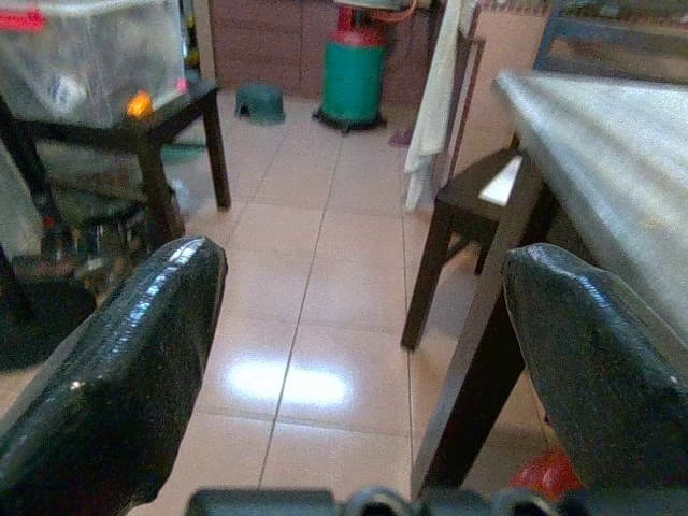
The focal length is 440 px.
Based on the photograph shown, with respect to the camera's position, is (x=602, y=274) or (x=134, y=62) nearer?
(x=602, y=274)

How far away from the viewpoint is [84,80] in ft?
3.079

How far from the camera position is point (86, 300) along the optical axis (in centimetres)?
112.0

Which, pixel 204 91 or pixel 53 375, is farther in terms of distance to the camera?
pixel 204 91

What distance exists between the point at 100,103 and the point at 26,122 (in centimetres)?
18.9

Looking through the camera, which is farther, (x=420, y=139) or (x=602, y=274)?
(x=420, y=139)

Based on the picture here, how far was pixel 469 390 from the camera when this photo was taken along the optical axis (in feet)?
1.664

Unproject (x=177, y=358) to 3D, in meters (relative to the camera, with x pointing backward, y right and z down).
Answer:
(-0.073, -0.028, 0.018)

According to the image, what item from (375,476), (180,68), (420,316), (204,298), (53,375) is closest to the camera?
(53,375)

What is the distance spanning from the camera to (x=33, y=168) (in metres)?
1.094

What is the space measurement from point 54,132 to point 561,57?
1158 millimetres

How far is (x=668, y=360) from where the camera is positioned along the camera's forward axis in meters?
0.061

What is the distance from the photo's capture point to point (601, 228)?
0.690 feet

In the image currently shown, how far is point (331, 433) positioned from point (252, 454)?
164mm

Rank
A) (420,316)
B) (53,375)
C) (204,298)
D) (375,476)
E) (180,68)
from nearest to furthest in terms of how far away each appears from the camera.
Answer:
(53,375), (204,298), (375,476), (420,316), (180,68)

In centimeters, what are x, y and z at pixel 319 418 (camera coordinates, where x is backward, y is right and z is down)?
(-93.1, -5.1, 35.4)

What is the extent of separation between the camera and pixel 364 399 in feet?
3.194

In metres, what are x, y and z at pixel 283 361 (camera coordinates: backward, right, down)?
(-1.040, -0.144, 0.259)

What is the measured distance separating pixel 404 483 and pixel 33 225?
1.224 m

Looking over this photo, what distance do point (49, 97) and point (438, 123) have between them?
1.005 meters

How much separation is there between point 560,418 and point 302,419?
0.914m

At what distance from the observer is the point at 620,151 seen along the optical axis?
0.886ft

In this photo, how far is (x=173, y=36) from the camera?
1171 mm
